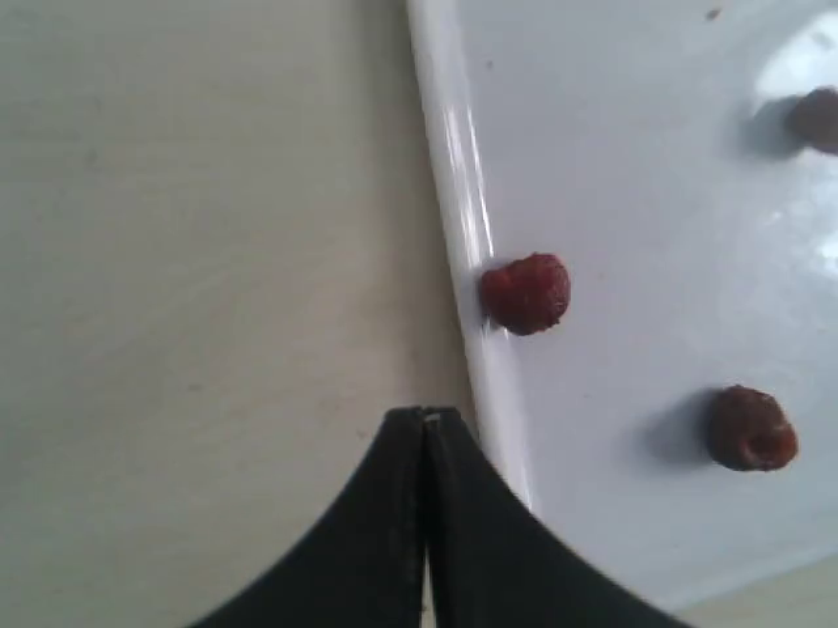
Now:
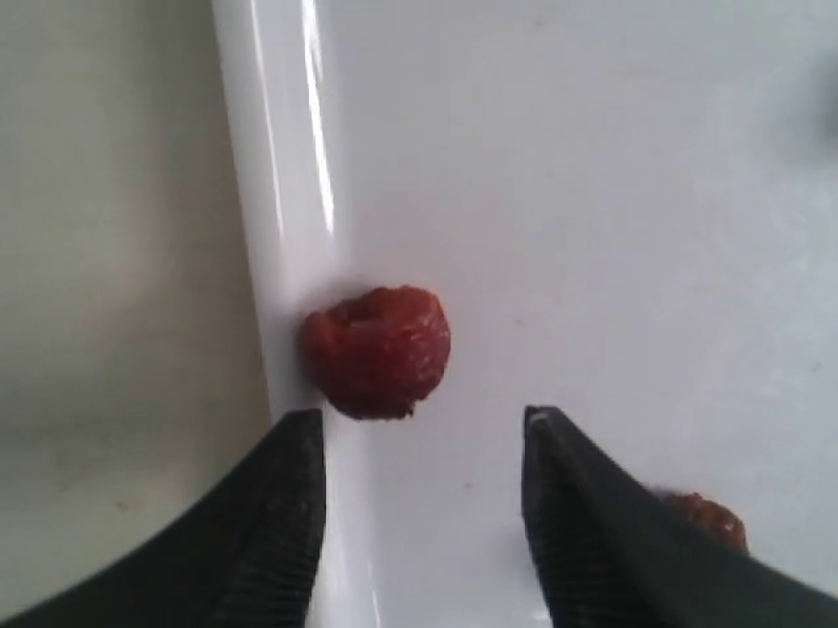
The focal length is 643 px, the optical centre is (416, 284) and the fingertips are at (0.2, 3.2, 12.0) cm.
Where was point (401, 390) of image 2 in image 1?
[544, 315]
